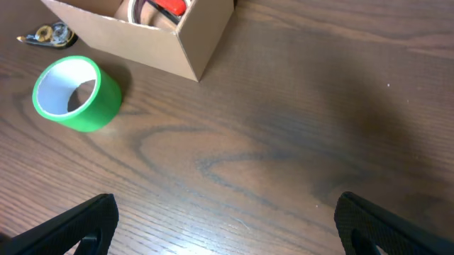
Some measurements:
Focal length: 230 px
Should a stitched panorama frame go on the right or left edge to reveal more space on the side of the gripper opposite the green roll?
right

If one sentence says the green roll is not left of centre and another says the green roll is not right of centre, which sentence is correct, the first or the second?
the second

